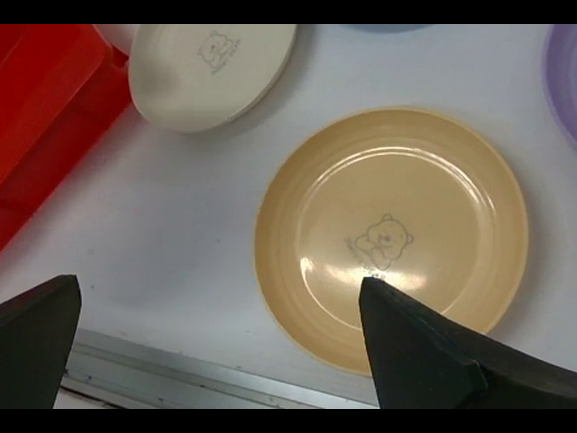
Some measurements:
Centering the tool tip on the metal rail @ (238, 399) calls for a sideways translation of 7 mm to the right.
